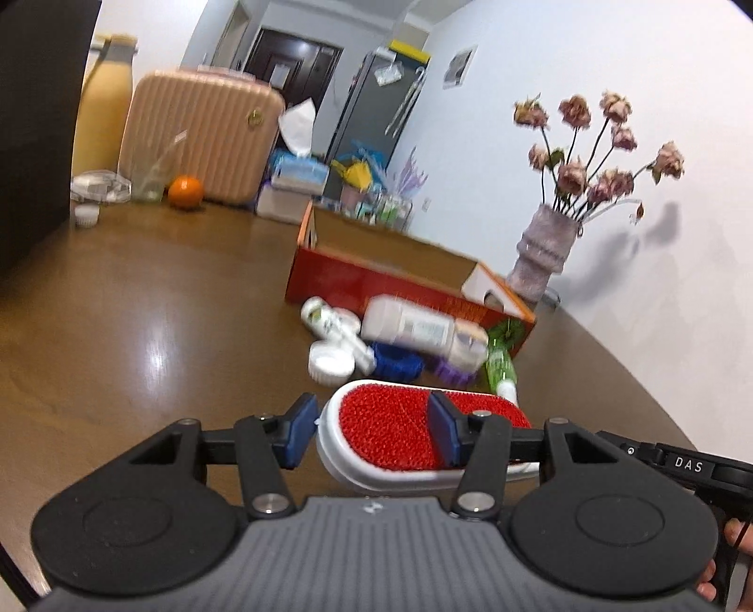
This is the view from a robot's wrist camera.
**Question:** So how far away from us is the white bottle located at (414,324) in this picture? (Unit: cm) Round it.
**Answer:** 34 centimetres.

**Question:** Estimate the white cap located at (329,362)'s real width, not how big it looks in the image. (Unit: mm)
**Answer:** 41 millimetres.

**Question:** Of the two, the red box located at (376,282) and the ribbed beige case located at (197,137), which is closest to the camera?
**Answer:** The red box.

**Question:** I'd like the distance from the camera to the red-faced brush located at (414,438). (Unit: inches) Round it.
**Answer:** 5 inches.

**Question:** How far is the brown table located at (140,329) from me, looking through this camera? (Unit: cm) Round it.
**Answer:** 25 centimetres.

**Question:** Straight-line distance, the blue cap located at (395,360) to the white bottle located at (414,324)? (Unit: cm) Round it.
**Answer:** 4 centimetres.

